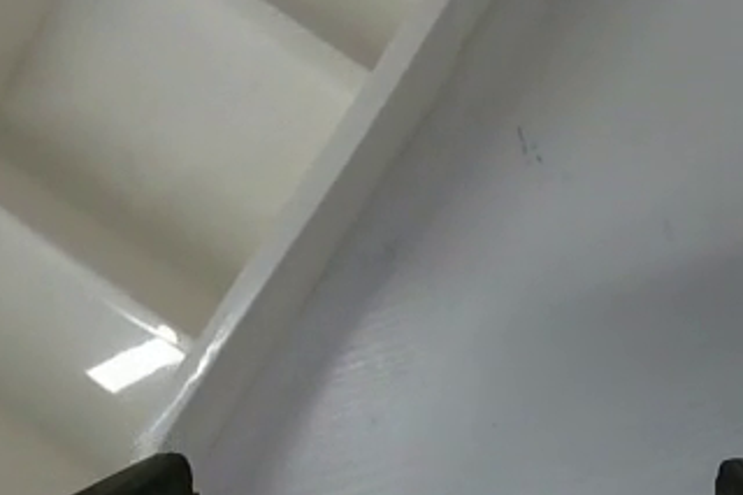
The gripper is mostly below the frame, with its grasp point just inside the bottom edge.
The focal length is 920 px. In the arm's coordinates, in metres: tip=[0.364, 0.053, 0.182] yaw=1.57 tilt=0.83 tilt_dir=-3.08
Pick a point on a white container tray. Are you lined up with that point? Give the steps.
White container tray: at (75, 89)
Going straight down, the gripper lands at: (503, 395)
Error right in the picture ≈ -0.144 m
Error up in the picture ≈ 0.104 m
Picture right, in the arm's axes = (cos(yaw), sin(yaw)) = (cos(1.57), sin(1.57)) = (0.001, 1.000)
Picture up, in the arm's axes = (-sin(yaw), cos(yaw)) = (-1.000, 0.001)
Move = error right × picture right + error up × picture up = -0.144 × (0.001, 1.000) + 0.104 × (-1.000, 0.001) = (-0.104, -0.144) m
Goal = tip + move = (0.364, 0.053) + (-0.104, -0.144) = (0.260, -0.091) m
Length of the move = √((-0.104)² + (-0.144)²) = 0.178 m
Lined up (within 0.02 m)? 0.178 ≥ 0.02, so no
